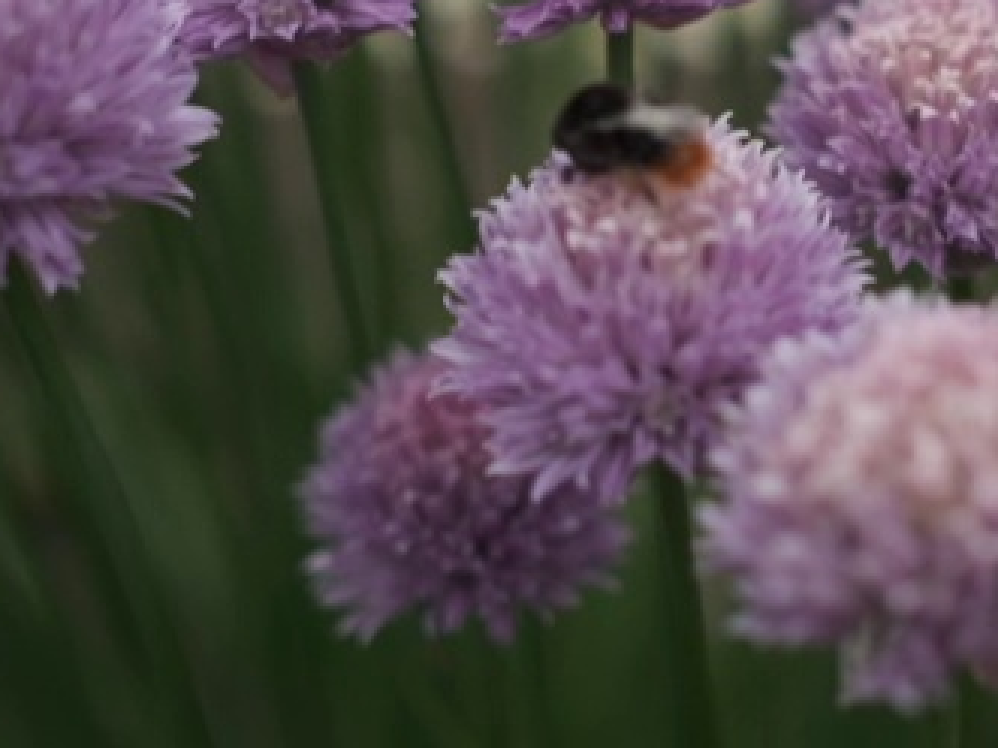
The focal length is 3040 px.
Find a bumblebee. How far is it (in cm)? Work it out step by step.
Location: (631, 137)
Endpoints: (559, 119), (710, 158)
Apparent span = sqrt((710 - 559)**2 + (158 - 119)**2) = 156 px
True span ~ 1.4 cm
Distance = focal length * true span / apparent span = 3040 * 1.4 / 156 = 27.3 cm
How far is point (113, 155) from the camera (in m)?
0.28
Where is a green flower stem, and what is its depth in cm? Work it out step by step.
Location: (330, 206)
Endpoints: (303, 61), (360, 363)
Apparent span = sqrt((360 - 303)**2 + (363 - 61)**2) = 307 px
True span ~ 3.2 cm
Distance = focal length * true span / apparent span = 3040 * 3.2 / 307 = 31.7 cm
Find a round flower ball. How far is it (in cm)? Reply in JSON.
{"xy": [939, 496], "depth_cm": 23.4}
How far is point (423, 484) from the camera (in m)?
0.33
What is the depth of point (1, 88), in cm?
27.0
